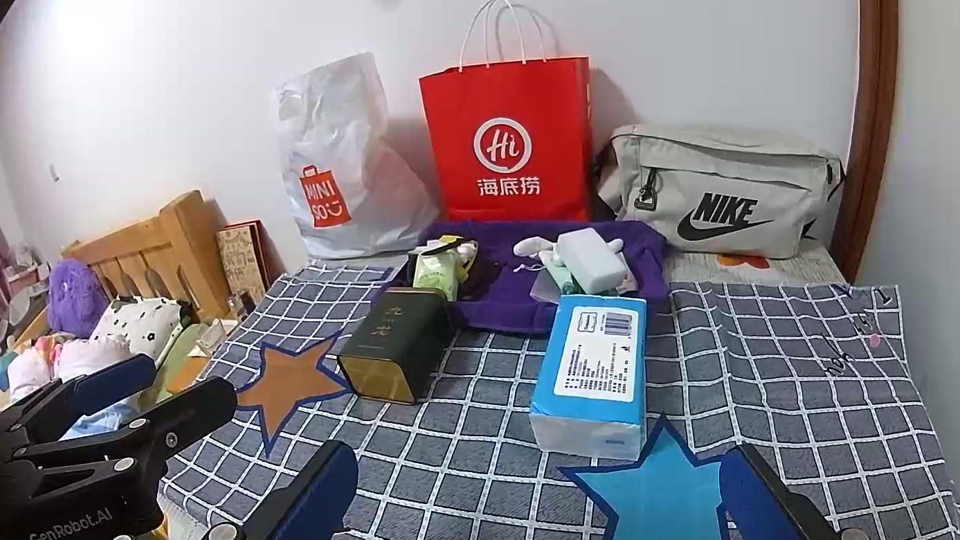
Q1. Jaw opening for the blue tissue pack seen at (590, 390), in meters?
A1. About 0.088 meters

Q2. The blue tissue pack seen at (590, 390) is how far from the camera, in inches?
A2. About 13.3 inches

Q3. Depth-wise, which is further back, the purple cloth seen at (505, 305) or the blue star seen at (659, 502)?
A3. The purple cloth

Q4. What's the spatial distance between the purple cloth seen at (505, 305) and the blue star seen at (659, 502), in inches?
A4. About 10.3 inches

